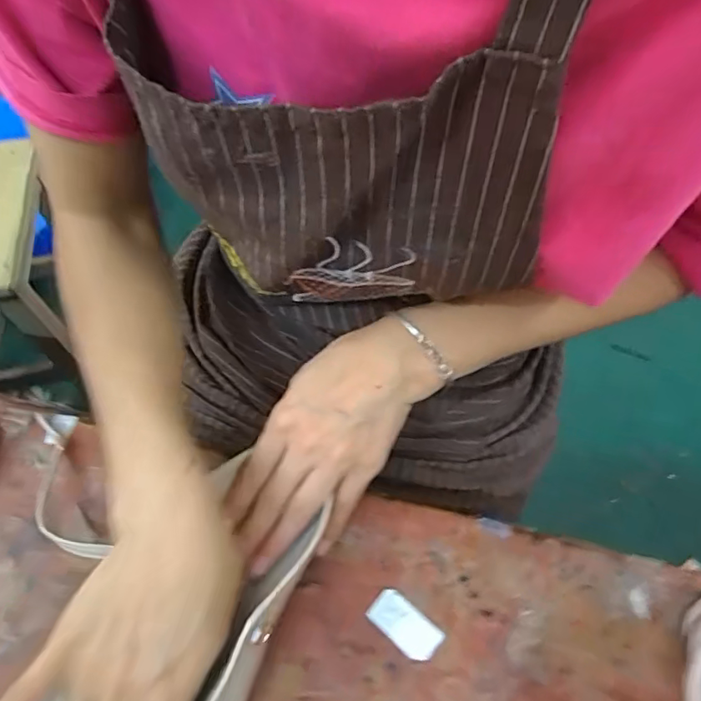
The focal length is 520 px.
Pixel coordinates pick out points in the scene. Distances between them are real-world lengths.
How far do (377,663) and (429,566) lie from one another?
61mm

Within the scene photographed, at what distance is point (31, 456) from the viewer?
35.7 centimetres

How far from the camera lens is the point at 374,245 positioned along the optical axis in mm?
261

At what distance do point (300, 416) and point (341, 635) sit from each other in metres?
0.13

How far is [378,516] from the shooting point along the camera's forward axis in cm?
33.7

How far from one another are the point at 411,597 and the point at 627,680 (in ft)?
0.41

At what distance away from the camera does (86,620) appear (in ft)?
0.83

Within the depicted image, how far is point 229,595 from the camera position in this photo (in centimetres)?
26.7

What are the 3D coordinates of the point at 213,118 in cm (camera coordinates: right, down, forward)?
(-5.0, -8.5, 19.0)

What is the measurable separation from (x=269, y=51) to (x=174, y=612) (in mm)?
257

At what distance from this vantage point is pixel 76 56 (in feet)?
0.82

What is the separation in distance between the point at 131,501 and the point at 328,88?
217 mm

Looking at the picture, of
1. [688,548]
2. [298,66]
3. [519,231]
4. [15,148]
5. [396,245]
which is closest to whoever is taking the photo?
[298,66]

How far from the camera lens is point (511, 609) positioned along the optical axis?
0.30 meters

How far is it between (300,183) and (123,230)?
0.17m

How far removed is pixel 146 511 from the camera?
0.26 metres

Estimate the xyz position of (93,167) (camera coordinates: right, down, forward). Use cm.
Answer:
(-15.8, -11.3, 32.0)

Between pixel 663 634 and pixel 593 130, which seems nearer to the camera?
pixel 593 130

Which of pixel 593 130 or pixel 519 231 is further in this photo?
pixel 519 231

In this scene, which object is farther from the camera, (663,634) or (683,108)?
(663,634)

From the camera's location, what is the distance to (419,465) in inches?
16.19

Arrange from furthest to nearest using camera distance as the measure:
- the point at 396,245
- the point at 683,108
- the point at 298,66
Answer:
the point at 396,245 → the point at 298,66 → the point at 683,108

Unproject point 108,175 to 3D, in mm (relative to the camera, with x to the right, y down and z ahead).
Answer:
(-152, -110, 326)
